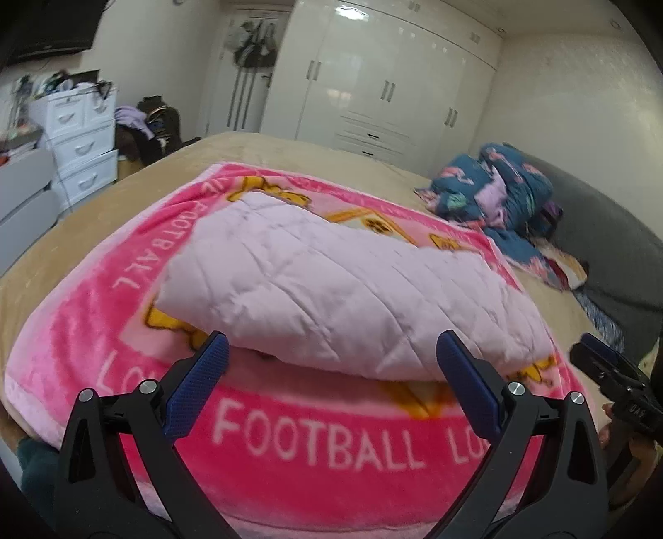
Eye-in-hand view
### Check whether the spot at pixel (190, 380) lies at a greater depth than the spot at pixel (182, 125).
No.

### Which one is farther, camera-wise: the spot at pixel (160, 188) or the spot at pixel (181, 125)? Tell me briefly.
The spot at pixel (181, 125), I'd say.

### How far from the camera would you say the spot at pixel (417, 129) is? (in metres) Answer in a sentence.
That's 2.44 m.

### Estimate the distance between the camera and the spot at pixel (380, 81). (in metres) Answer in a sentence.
Its depth is about 2.13 m.

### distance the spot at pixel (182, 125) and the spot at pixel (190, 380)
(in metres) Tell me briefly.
Roughly 3.36 m.

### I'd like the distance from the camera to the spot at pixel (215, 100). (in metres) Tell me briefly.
Maybe 2.60 m.

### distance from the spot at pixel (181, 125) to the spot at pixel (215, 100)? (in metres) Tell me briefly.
Roughly 0.61 m.

